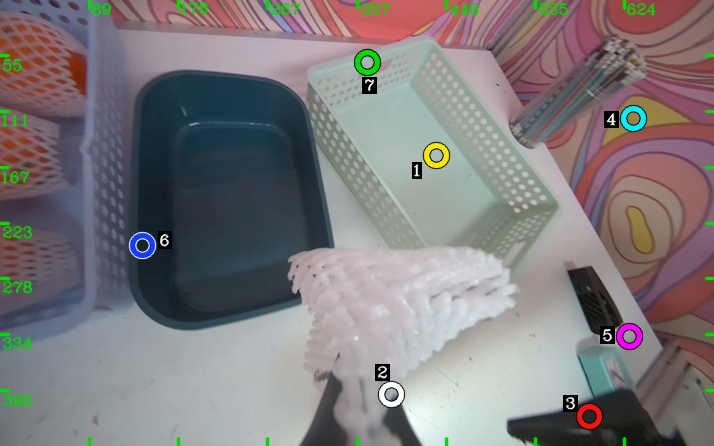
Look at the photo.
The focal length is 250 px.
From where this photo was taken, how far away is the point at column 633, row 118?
approximately 47.8 centimetres
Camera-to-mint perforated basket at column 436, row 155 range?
approximately 43.7 centimetres
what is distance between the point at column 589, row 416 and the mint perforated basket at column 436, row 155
approximately 35.6 centimetres
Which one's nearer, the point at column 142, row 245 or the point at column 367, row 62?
the point at column 142, row 245
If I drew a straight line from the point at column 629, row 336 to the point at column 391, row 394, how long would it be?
approximately 63.7 centimetres
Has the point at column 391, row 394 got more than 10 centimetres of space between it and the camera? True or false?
false
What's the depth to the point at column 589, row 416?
approximately 16.1 centimetres
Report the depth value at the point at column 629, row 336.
approximately 45.3 centimetres
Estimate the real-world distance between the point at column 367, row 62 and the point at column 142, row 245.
approximately 32.5 centimetres
